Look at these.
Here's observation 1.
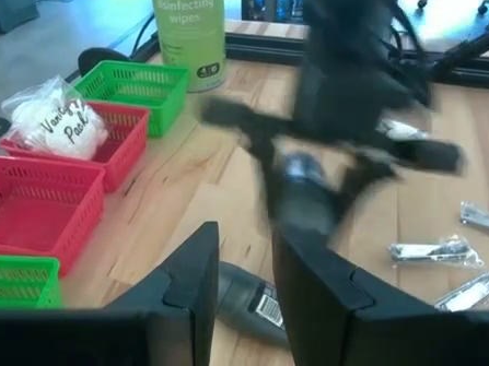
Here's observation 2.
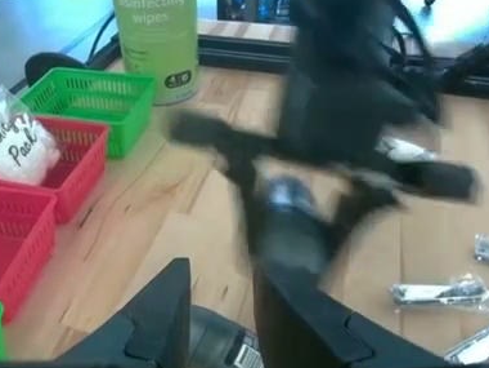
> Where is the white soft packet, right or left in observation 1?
left
